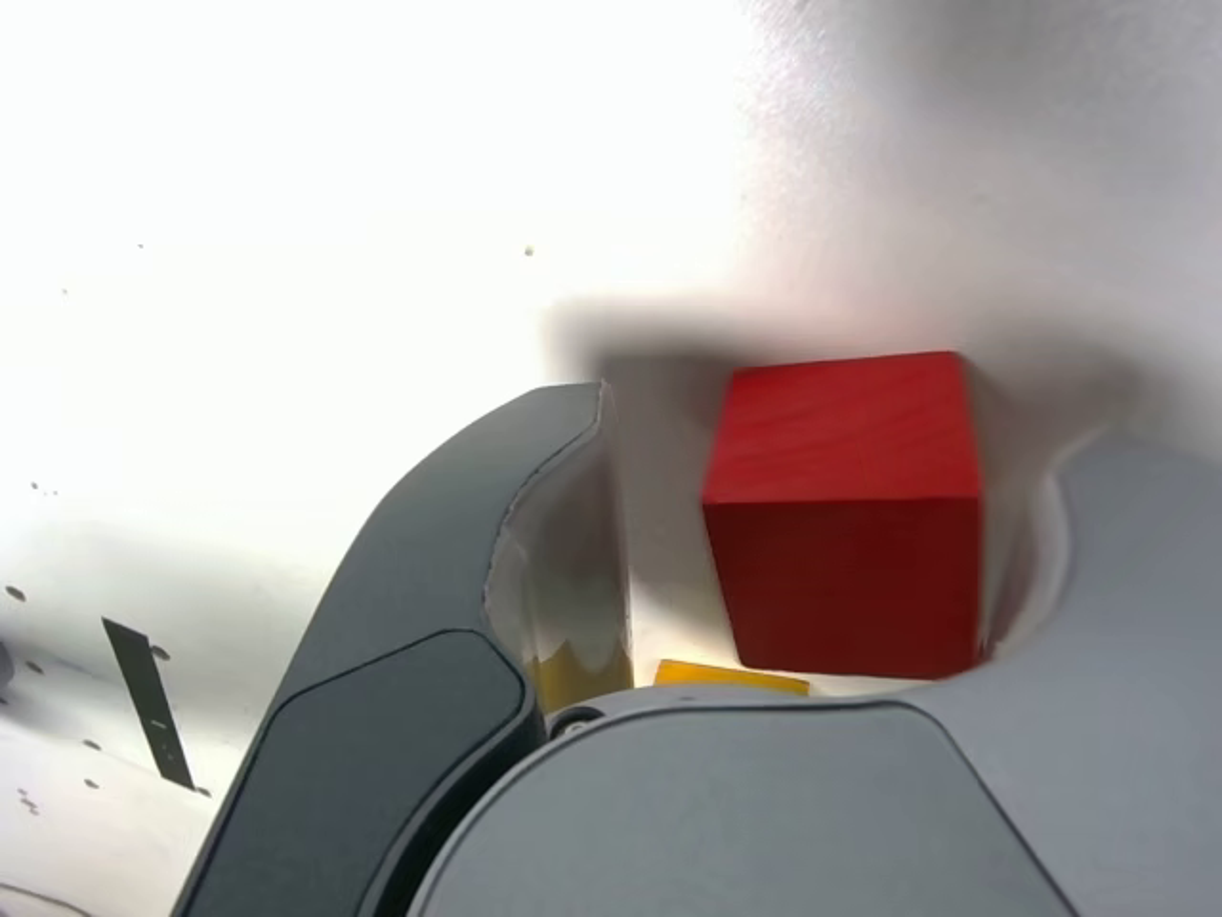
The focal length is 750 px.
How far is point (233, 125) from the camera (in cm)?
14.2
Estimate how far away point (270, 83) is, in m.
0.14
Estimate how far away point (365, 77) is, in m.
0.13
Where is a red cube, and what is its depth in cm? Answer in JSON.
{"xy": [852, 512], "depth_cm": 10.9}
